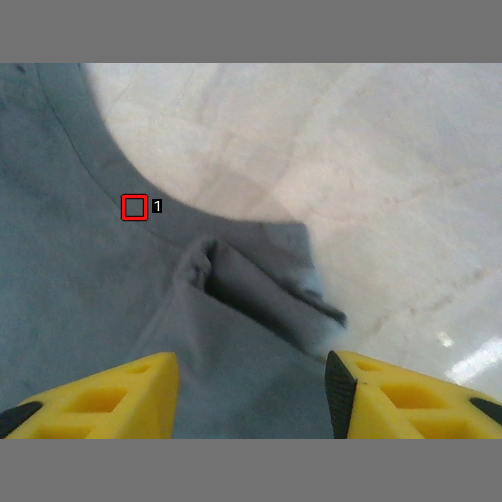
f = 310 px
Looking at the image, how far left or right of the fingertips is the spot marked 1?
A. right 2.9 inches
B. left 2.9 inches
B. left 2.9 inches
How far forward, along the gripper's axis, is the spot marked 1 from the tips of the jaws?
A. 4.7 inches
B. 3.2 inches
A. 4.7 inches
